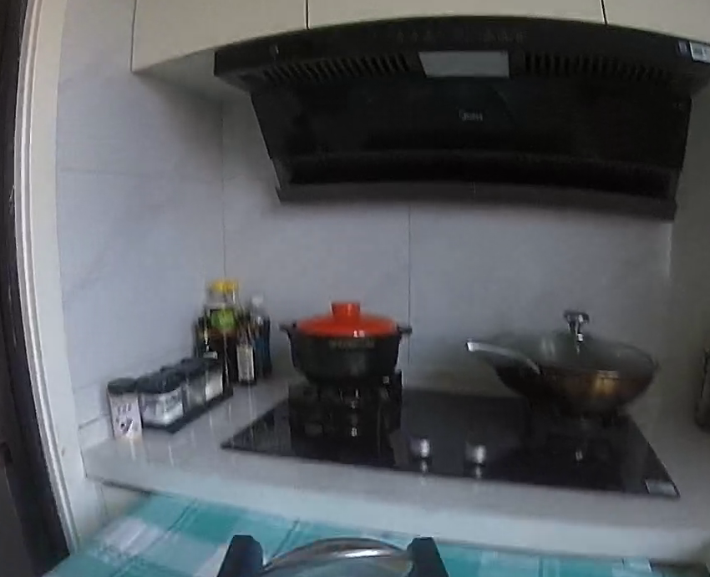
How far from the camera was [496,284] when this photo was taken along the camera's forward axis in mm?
1157

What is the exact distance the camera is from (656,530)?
54.1 cm

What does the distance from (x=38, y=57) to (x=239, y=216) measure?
27.75 inches

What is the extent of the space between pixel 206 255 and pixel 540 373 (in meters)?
0.85

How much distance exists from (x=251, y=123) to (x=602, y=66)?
0.86m

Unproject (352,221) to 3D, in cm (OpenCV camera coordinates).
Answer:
(-0.6, -16.3, 124.1)

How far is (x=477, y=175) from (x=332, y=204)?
36.7 centimetres

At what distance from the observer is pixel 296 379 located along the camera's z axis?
1.23 meters

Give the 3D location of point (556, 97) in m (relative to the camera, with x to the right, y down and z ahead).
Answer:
(0.383, -0.390, 0.899)

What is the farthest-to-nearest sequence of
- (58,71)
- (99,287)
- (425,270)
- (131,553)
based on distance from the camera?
(425,270)
(99,287)
(58,71)
(131,553)

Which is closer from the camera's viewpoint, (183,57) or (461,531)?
(461,531)

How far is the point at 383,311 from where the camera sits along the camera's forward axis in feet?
4.06

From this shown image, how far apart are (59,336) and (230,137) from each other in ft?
2.43

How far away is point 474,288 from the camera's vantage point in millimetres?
1172

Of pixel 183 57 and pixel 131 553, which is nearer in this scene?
pixel 131 553

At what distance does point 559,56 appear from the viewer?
30.42 inches

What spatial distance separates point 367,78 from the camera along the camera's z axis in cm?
96.6

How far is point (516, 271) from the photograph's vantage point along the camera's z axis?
1.14 metres

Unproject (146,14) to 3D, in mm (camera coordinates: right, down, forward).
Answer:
(-415, -608, 916)

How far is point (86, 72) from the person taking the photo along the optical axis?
0.81 meters

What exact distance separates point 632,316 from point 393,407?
602mm

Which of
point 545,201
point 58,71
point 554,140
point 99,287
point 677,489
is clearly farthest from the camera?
point 545,201

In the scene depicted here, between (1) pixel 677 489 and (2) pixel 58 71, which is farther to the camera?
(2) pixel 58 71
